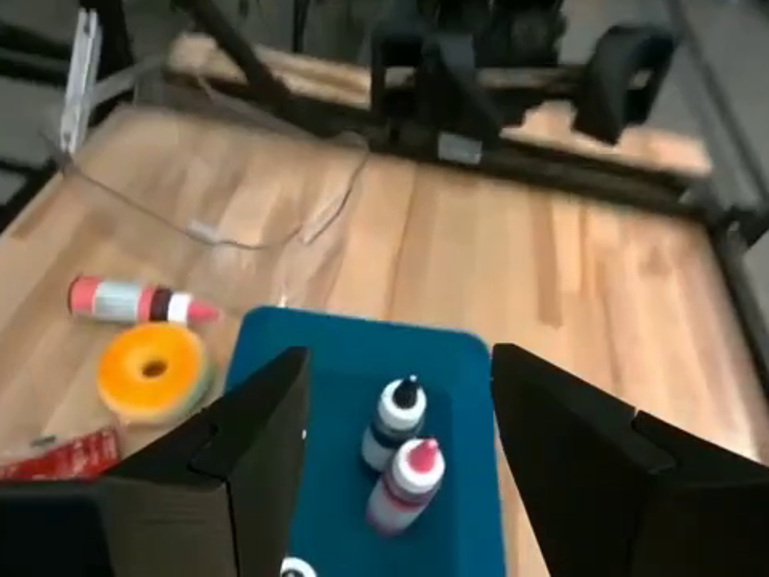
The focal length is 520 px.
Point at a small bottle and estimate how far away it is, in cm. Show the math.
Location: (406, 488)
Endpoints: (384, 471), (430, 501)
Size in pixels = √((430 − 384)² + (501 − 471)²) = 55 px
Real size ≈ 3.1 cm
Distance = focal length × real size / size in pixels = 520 × 3.1 / 55 = 29.3 cm
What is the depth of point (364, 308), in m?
0.48
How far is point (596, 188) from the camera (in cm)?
62.0
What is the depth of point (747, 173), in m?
2.28
